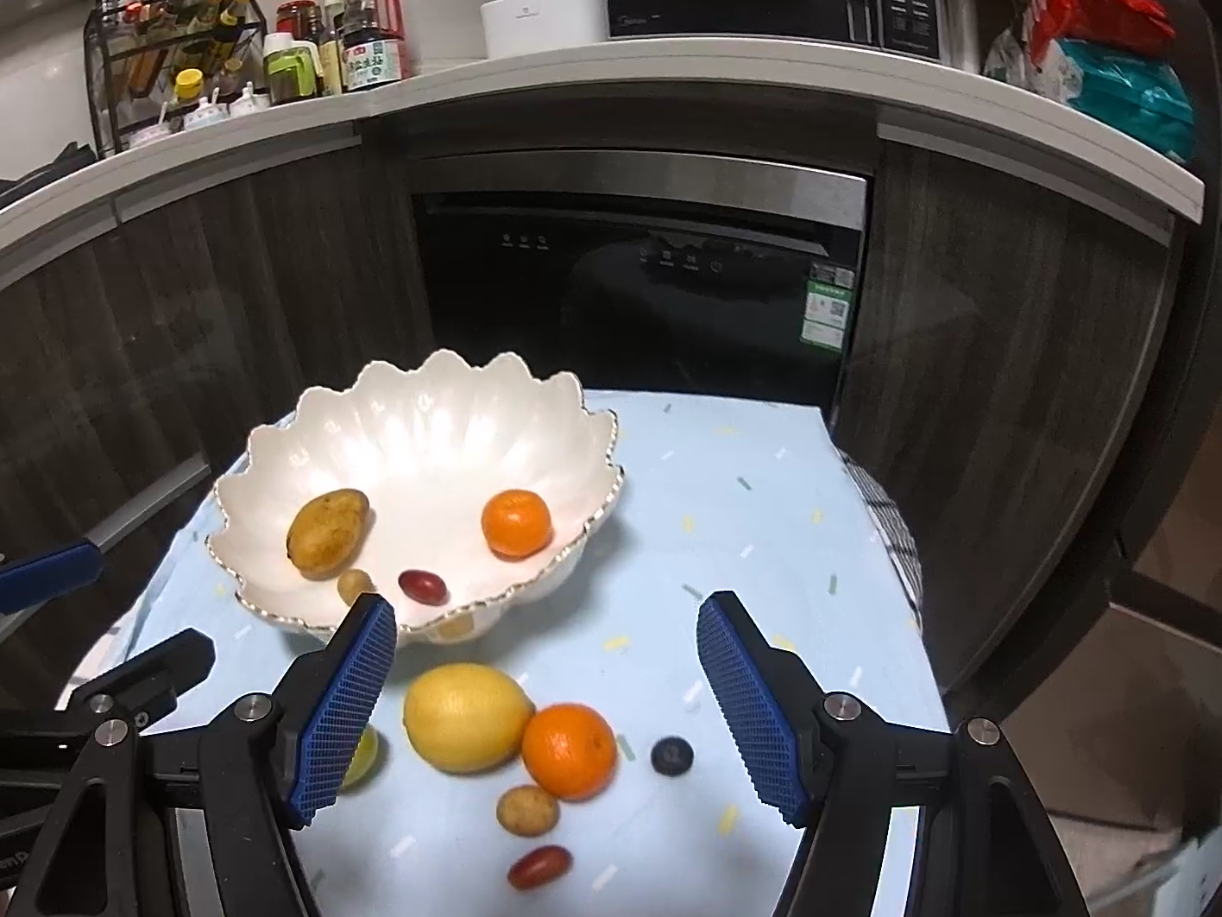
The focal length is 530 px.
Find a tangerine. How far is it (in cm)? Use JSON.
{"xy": [516, 524], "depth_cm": 32.4}
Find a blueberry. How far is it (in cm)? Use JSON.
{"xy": [670, 755], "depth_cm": 22.0}
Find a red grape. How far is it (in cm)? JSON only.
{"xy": [539, 865], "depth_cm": 18.0}
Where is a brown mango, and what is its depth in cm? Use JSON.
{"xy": [327, 521], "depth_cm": 32.8}
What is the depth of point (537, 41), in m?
0.646
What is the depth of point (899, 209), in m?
0.346
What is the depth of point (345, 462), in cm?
41.4
